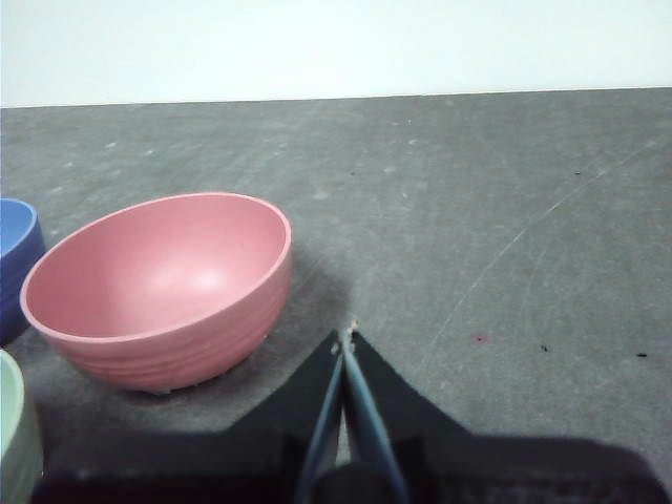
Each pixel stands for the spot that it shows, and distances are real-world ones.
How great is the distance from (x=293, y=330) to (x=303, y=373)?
220 millimetres

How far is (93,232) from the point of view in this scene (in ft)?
1.03

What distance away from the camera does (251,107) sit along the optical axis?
0.77 meters

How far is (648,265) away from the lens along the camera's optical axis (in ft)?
1.11

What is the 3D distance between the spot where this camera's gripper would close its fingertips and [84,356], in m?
0.15

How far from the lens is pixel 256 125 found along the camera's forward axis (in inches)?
27.15

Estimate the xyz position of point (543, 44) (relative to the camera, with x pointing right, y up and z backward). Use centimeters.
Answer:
(27.9, 29.0, -66.9)

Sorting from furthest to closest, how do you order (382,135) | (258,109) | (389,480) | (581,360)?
1. (258,109)
2. (382,135)
3. (581,360)
4. (389,480)

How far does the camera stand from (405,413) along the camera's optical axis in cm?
8.6

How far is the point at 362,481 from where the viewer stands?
7.0cm

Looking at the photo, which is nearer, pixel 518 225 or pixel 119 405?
pixel 119 405

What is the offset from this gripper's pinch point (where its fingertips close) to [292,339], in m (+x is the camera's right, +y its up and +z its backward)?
(-0.034, -0.033, -0.177)

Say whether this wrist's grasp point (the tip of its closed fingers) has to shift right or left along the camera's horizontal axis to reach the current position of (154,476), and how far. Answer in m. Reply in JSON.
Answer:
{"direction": "left", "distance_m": 0.021}

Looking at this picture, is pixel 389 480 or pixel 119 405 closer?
pixel 389 480

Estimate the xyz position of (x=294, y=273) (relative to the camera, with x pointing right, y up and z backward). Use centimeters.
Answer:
(-3.9, -1.8, -37.3)

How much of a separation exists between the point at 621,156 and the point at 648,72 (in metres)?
0.27

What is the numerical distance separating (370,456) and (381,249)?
0.981 ft

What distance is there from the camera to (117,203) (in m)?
0.51

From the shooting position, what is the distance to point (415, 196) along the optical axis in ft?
1.50

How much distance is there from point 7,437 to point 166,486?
0.17 m

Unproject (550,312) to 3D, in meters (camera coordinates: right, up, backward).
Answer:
(0.134, -0.040, -0.308)

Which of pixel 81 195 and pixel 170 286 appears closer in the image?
pixel 170 286

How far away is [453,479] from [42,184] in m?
0.65

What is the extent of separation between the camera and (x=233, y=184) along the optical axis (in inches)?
20.65

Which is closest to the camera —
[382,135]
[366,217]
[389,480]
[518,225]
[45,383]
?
[389,480]

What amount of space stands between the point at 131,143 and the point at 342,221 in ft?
1.31

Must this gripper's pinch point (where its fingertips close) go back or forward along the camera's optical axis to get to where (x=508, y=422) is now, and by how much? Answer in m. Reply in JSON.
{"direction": "forward", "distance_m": 0.111}
